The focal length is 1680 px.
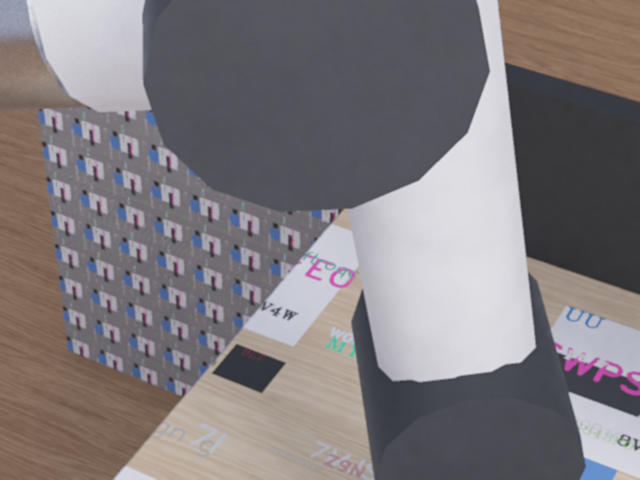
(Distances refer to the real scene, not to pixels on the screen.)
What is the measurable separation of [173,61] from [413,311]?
0.273 meters

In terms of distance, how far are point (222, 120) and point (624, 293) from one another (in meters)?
0.642

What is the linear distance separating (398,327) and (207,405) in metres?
0.298

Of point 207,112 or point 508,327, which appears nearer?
point 207,112

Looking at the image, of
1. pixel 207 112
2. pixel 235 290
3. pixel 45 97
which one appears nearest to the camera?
pixel 207 112

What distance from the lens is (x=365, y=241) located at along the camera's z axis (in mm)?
682

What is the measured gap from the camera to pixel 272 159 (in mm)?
465

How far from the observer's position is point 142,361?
208.8 centimetres

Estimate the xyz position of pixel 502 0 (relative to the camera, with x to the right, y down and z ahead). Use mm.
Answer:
(306, -402, 2813)

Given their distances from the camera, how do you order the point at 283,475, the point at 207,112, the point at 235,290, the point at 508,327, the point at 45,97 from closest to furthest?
the point at 207,112, the point at 45,97, the point at 508,327, the point at 283,475, the point at 235,290

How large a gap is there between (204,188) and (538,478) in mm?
1146

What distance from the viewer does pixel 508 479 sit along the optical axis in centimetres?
73.4

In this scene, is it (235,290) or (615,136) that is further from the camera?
(235,290)

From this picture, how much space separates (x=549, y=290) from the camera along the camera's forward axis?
1.057 meters

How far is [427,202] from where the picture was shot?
64.9 cm

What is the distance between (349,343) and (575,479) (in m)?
0.299

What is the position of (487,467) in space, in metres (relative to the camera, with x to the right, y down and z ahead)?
(0.073, 0.099, 0.728)

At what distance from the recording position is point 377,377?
0.744 meters

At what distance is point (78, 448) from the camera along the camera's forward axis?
2027mm

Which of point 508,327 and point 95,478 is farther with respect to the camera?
point 95,478

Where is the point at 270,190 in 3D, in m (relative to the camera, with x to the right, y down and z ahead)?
(-0.014, -0.014, 0.471)

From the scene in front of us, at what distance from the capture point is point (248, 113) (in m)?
0.454

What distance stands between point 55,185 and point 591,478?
1152mm
